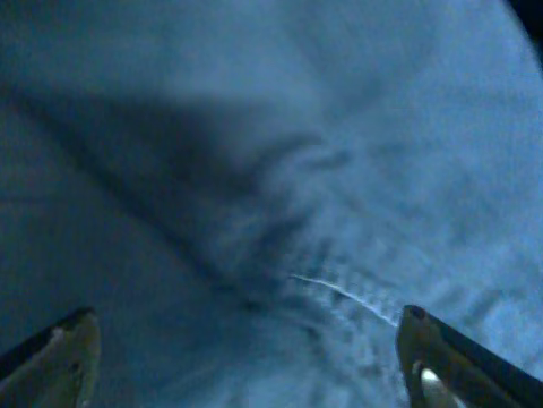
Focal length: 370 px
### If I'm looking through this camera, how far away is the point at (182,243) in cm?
13.0 centimeters

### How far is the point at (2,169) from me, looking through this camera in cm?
11.2 centimeters

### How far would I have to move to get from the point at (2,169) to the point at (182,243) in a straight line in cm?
6.3 centimeters

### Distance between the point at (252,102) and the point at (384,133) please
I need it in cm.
6.5 centimeters

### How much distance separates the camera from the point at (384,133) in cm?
17.1 centimeters

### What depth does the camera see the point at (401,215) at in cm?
17.6 centimeters

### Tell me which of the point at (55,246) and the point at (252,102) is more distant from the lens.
The point at (252,102)

